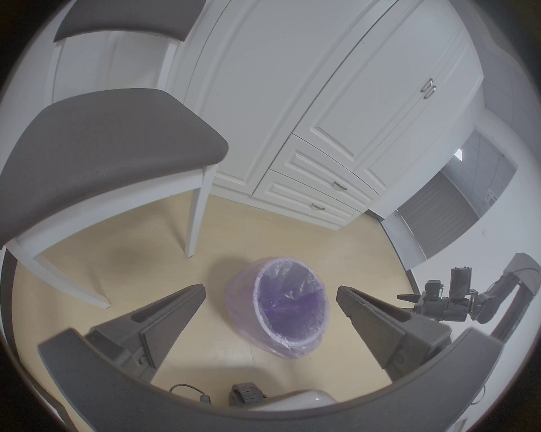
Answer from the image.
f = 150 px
Q: Which has the larger distance to the camera, point (352, 332) or point (172, 129)?
A: Point (352, 332), it's more distant.
Q: distance from camera to point (334, 153)?
A: It's roughly 23 in from the lens.
Q: Give me the depth of point (244, 164).
A: 24 in.
Q: At what distance from the camera does point (273, 144) appear?
A: 21 in.
Q: quick check: point (305, 283) or point (244, 305) closer to cam?
A: The closer one is point (244, 305).
Q: Distance of point (172, 129) relative to point (334, 153)?
A: I get 24 in.
